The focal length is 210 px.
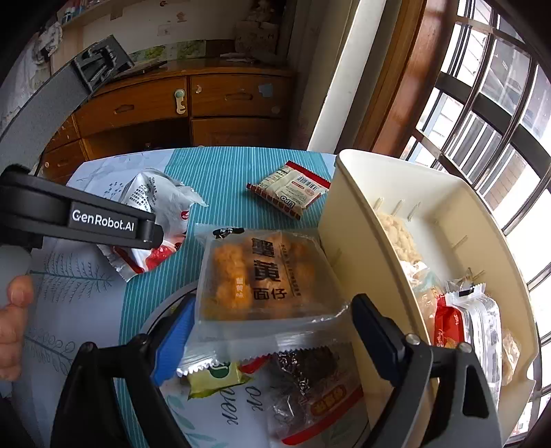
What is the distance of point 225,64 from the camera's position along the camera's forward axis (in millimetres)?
519

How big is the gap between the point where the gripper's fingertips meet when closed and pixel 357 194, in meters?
0.085

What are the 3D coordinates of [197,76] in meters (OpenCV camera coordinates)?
(-0.246, -0.501, 0.478)

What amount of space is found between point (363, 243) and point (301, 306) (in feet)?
0.194

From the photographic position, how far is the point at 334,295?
0.392 feet

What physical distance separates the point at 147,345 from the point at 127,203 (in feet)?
0.346

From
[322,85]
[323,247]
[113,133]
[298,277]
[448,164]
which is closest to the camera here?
[298,277]

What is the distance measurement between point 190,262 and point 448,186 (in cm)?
34.2

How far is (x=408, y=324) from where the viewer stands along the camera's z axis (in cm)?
8.8

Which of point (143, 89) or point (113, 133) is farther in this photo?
point (113, 133)

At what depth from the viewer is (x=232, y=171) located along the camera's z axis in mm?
263

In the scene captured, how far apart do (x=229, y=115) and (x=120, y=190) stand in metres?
0.542

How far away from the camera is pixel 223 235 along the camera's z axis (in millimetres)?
153

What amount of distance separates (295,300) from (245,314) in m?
0.030

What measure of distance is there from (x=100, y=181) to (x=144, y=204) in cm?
19.7

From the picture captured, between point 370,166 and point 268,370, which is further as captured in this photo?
point 370,166

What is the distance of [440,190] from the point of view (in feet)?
0.738

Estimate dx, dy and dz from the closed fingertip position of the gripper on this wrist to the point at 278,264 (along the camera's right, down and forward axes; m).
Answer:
(0.000, -0.019, 0.008)

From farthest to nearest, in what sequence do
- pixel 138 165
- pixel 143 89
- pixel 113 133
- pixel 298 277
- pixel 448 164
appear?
pixel 113 133 → pixel 143 89 → pixel 448 164 → pixel 138 165 → pixel 298 277

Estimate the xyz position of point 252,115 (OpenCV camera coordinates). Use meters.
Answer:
(-0.082, -0.419, 0.635)

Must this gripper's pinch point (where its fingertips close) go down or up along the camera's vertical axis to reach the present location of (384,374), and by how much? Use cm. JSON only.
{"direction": "down", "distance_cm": 1.9}

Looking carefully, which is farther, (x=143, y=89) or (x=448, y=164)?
(x=143, y=89)

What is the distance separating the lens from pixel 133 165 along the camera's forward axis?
9.81 inches

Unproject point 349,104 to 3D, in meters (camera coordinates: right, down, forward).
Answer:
(0.196, -0.356, 0.458)

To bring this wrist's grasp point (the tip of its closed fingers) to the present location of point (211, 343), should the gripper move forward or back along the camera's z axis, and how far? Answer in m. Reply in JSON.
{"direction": "back", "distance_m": 0.034}

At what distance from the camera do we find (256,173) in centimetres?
26.6

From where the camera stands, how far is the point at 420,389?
0.041 meters
